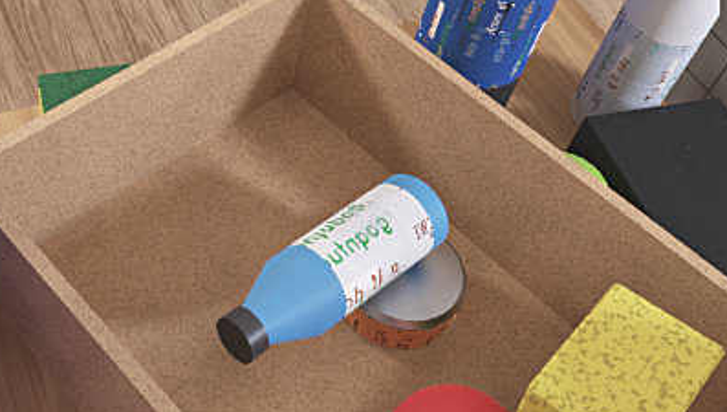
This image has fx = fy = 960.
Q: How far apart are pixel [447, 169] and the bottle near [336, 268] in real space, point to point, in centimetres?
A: 15.8 cm
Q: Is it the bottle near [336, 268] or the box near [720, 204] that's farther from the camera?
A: the box
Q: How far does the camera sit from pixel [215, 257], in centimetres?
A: 65.6 cm
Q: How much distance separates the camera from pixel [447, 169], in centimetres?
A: 68.5 cm
